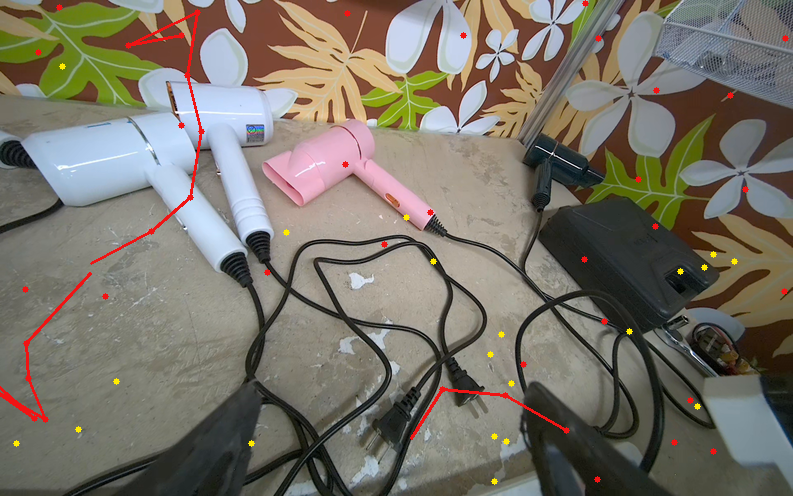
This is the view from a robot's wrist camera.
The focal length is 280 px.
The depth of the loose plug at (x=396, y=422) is 226 mm.
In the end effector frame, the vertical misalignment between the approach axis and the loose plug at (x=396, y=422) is 136 mm down.
